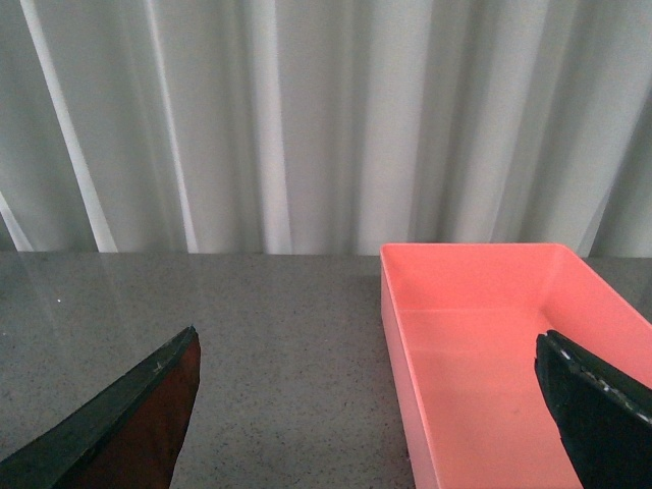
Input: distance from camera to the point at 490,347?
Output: 514 millimetres
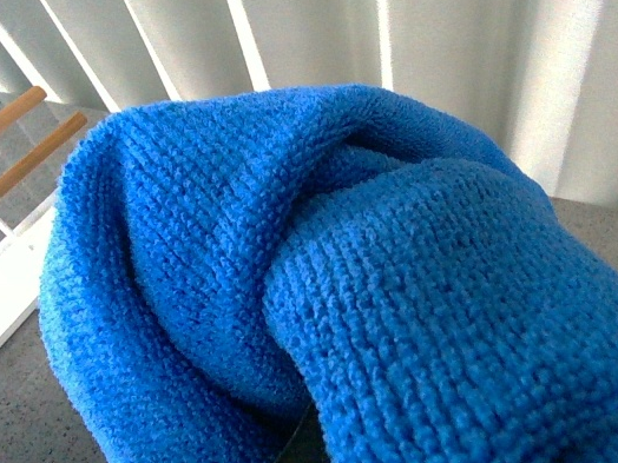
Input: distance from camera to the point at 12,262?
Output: 576 millimetres
